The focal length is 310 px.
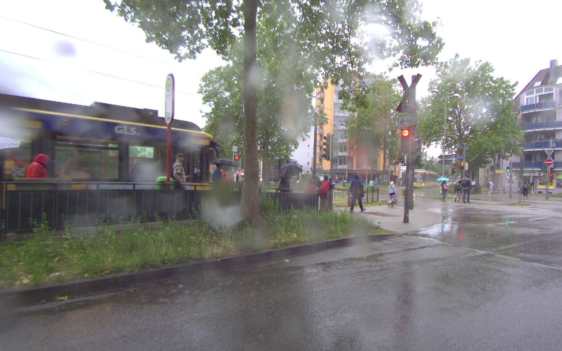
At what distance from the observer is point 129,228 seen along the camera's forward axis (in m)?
5.68

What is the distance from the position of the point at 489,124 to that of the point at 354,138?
2400 centimetres

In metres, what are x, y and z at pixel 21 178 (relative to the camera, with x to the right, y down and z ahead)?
(-4.72, 0.06, 5.71)

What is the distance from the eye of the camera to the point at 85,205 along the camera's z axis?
634cm

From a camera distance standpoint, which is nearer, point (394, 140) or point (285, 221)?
point (285, 221)

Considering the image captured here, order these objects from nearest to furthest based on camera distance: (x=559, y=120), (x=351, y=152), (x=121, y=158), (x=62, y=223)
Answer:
1. (x=62, y=223)
2. (x=121, y=158)
3. (x=559, y=120)
4. (x=351, y=152)

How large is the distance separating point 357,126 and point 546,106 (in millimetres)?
26679

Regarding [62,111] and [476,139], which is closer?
[62,111]

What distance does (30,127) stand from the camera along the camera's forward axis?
782 cm

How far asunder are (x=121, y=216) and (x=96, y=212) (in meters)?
0.49

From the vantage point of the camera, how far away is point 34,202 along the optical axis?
19.0ft

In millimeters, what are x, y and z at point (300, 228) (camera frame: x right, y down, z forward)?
(484, 1232, 7350)

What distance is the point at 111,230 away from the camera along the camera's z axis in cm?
644

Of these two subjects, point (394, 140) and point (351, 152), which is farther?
point (351, 152)

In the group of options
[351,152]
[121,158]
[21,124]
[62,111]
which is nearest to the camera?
[21,124]

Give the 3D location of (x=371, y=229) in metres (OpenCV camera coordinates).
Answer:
(2.40, 1.38, 7.99)

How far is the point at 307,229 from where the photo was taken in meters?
7.63

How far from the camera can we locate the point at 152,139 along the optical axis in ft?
31.7

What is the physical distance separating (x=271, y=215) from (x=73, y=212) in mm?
4029

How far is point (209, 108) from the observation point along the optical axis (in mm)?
26350

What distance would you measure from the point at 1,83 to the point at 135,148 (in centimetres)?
323

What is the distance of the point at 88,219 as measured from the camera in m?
6.37

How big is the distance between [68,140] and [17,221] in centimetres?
330
